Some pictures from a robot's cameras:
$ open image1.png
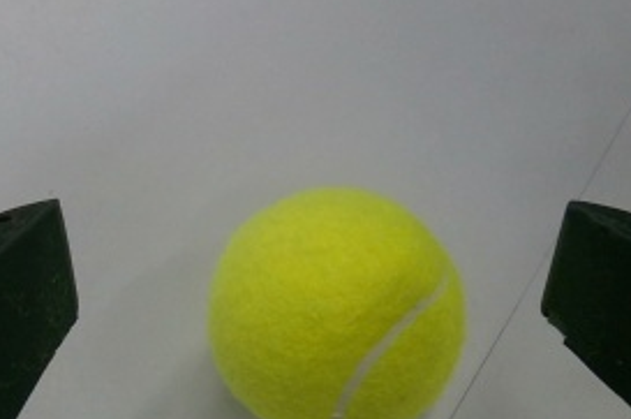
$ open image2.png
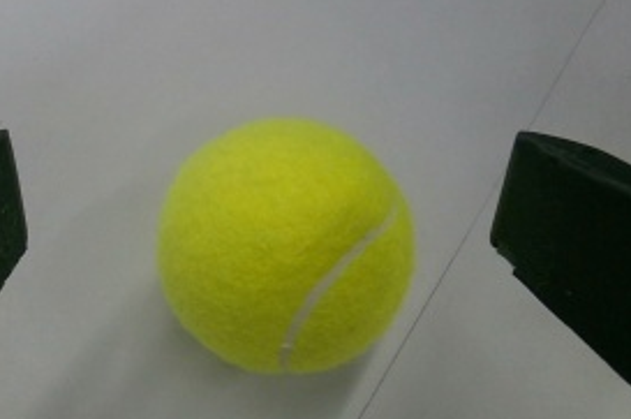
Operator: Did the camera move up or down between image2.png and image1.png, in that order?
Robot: up
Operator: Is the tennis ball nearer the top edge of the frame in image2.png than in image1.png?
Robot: yes
